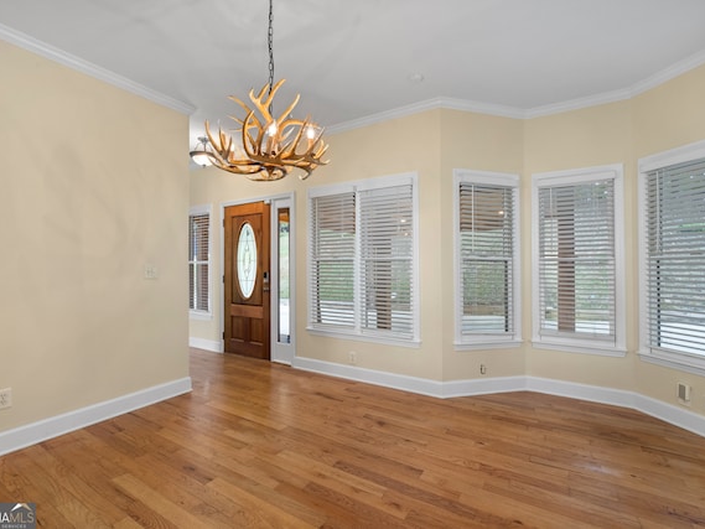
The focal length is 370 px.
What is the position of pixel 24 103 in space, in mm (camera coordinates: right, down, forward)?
(-2397, -1176, 2673)

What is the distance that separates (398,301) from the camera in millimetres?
3966

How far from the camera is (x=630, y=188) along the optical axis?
11.2ft

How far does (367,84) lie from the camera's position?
3.36m

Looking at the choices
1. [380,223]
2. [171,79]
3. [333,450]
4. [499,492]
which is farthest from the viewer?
[380,223]

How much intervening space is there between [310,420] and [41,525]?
1.74m

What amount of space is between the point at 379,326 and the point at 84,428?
2777mm

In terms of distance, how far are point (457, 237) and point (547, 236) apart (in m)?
0.94

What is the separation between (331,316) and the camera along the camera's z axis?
439 cm

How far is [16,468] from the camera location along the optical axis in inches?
93.0

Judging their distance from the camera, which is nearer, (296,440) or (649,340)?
(296,440)

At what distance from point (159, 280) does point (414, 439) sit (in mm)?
2763

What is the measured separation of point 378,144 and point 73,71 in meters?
2.78

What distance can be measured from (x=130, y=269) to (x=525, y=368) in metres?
4.08

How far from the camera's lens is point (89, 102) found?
10.0 feet

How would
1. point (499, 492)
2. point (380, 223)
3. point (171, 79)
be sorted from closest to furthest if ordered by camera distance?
1. point (499, 492)
2. point (171, 79)
3. point (380, 223)

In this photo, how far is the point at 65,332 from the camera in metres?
2.89

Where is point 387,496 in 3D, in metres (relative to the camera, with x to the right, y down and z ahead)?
(0.20, 1.33, 2.09)

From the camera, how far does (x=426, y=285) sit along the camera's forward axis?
377 cm

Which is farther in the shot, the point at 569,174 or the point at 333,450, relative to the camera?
the point at 569,174

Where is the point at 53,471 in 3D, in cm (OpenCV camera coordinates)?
(-190, 132, 233)

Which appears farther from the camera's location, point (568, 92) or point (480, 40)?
point (568, 92)

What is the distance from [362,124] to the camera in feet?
13.6
